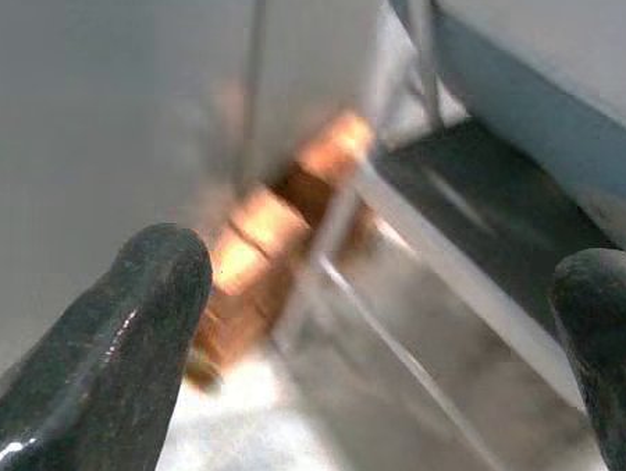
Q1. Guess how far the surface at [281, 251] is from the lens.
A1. approximately 84.6 cm

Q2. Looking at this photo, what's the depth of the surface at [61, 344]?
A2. approximately 6.4 cm

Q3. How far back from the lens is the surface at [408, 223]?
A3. approximately 62.5 cm

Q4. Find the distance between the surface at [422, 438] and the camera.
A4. approximately 87.8 cm

